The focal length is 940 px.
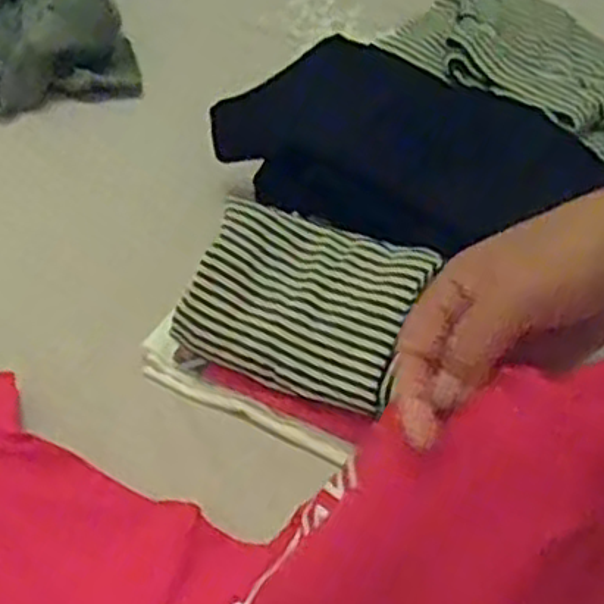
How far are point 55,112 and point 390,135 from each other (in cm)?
35.5

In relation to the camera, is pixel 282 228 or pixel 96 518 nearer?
pixel 96 518

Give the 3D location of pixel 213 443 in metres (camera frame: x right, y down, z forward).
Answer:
(-0.069, 0.111, 0.734)

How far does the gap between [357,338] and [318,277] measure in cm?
5.9

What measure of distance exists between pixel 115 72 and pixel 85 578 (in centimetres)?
52.1

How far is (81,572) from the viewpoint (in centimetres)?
62.2

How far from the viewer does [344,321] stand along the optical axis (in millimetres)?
699

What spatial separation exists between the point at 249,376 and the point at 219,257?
99mm

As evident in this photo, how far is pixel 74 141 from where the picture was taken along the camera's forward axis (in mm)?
930

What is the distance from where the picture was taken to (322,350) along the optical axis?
2.308 ft

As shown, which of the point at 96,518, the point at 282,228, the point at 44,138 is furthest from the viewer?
the point at 44,138

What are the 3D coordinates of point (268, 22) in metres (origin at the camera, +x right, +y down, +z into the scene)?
(-0.040, -0.328, 1.098)

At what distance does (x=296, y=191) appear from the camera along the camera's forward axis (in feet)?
2.625

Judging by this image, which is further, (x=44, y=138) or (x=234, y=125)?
(x=44, y=138)

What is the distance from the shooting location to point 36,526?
2.094ft

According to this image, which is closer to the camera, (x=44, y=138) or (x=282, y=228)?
(x=282, y=228)

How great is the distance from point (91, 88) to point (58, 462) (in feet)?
1.354

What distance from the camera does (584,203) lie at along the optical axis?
14.43 inches

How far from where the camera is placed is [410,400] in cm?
36.8

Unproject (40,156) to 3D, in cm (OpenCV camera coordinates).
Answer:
(-25.4, -14.1, 90.8)

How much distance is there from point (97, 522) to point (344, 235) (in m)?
0.278

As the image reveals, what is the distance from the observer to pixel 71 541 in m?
0.636

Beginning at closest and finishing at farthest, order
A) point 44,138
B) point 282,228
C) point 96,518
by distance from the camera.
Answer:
point 96,518 < point 282,228 < point 44,138
